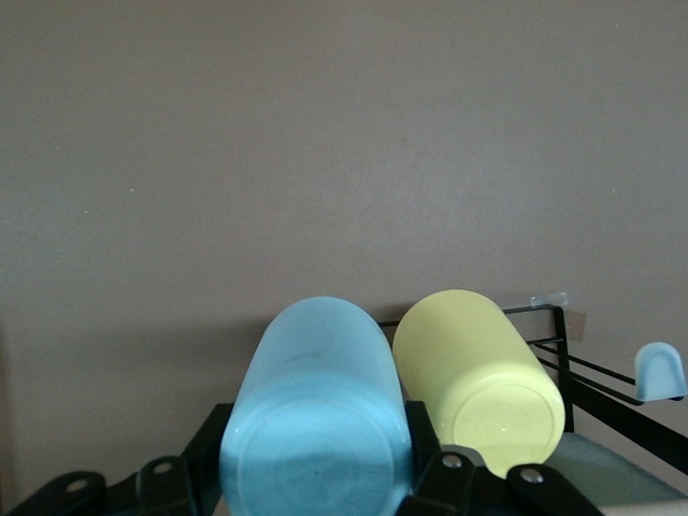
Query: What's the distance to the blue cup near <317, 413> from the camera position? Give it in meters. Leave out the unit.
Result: 0.118
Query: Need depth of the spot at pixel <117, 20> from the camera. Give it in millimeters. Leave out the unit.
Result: 330
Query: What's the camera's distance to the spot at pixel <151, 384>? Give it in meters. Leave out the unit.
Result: 0.333
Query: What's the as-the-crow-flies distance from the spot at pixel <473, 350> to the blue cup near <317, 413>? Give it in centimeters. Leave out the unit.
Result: 9.9
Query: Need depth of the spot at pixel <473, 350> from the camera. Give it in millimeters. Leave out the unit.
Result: 192
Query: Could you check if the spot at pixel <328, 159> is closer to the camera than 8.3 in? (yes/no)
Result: No.
